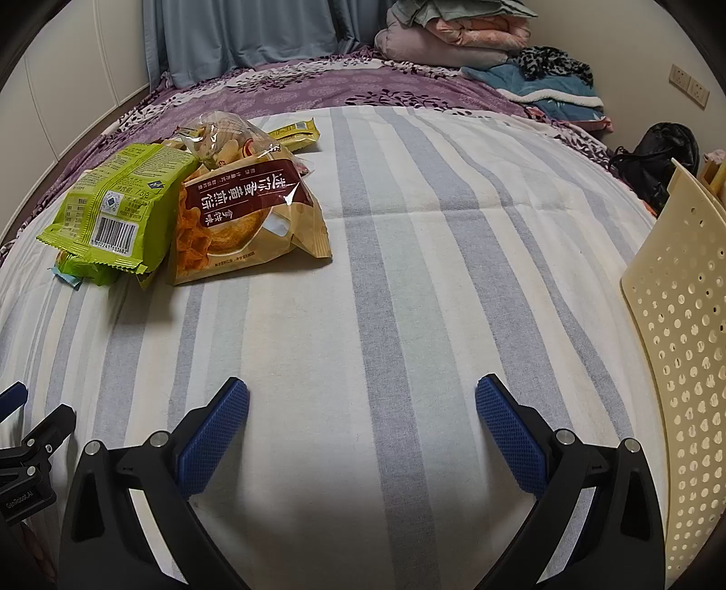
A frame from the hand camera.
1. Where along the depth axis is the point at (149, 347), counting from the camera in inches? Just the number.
5
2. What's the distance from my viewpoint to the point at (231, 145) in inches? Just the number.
6
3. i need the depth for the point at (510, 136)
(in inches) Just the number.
12
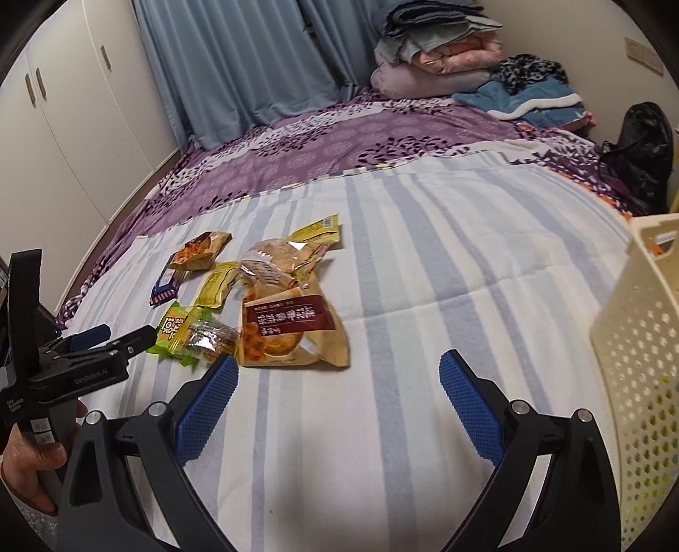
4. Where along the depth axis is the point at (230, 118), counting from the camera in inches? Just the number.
45
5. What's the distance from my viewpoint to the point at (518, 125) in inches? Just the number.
25
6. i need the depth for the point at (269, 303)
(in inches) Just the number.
8
